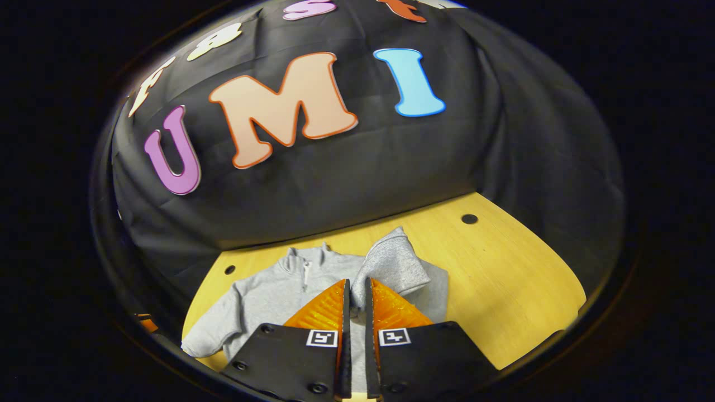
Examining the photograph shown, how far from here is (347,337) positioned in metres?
0.063

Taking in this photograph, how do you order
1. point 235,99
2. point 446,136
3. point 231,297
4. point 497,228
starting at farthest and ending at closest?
1. point 446,136
2. point 497,228
3. point 231,297
4. point 235,99

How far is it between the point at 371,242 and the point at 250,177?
0.401 m

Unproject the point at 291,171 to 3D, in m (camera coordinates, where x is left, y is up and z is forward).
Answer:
(0.179, 0.105, 0.453)

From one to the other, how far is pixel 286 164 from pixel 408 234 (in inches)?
15.67

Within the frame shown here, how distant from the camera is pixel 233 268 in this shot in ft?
1.610

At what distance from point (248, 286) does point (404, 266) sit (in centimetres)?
49.0

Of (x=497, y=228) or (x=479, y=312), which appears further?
(x=497, y=228)

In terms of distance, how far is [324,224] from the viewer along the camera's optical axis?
54.3 cm

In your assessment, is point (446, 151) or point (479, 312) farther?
point (446, 151)

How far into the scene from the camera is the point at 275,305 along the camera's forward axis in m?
0.331

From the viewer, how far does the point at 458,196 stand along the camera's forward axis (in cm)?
60.0

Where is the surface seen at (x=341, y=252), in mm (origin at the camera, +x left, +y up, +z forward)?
(48, -148, 489)

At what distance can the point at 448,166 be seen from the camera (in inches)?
20.69

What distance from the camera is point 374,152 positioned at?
1.550 ft

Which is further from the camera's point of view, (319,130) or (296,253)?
(296,253)

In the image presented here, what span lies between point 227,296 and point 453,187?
0.829 metres

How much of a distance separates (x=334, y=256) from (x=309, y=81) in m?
0.534

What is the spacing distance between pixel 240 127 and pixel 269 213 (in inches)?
11.73

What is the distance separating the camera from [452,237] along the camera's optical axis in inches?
16.59

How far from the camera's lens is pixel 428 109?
441 millimetres

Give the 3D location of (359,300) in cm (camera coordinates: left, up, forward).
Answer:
(-0.1, -8.0, 11.5)

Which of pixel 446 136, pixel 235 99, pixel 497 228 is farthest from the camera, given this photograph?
pixel 446 136
